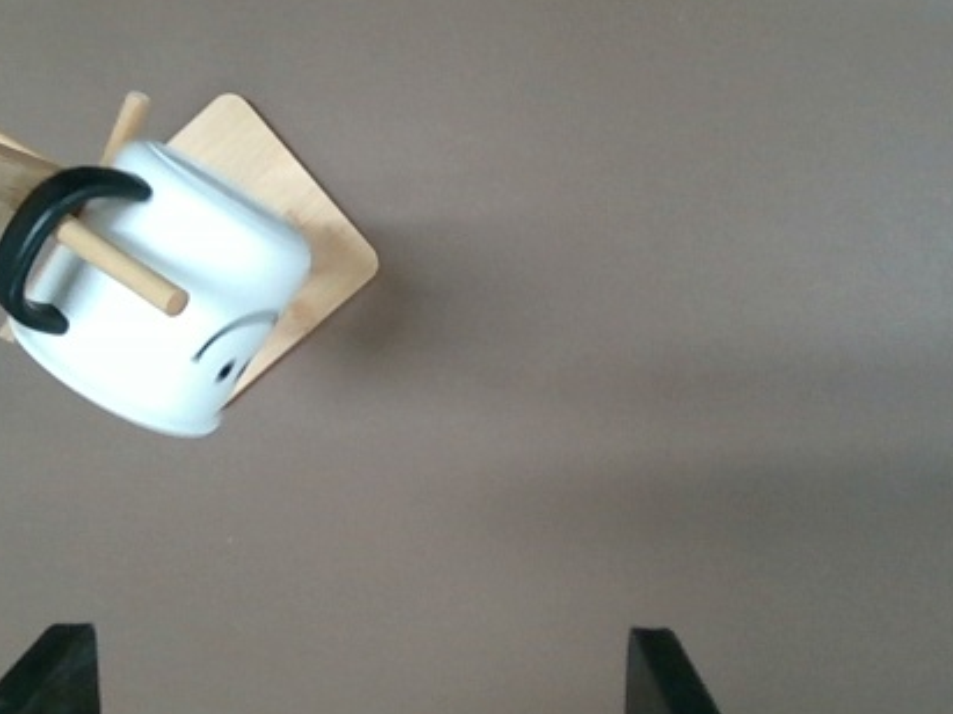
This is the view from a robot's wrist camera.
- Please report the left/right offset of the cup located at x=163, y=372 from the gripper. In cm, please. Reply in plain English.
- The lateral offset of the cup located at x=163, y=372 from the gripper fingertips is 8.6 centimeters to the left.
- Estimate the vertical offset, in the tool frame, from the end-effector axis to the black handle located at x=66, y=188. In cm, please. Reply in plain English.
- The up/down move of the end effector in its own frame that lines it up with the black handle located at x=66, y=188 is 10.0 centimeters up.
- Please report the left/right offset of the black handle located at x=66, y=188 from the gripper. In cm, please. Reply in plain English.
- The lateral offset of the black handle located at x=66, y=188 from the gripper fingertips is 11.0 centimeters to the left.
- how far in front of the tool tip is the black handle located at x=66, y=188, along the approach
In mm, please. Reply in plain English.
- Measured along the approach axis, the fingertips are short of the black handle located at x=66, y=188 by 150 millimeters.
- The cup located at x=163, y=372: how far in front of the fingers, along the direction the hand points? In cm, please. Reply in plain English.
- The forward offset of the cup located at x=163, y=372 from the gripper's fingertips along the gripper's axis is 17.4 centimeters.
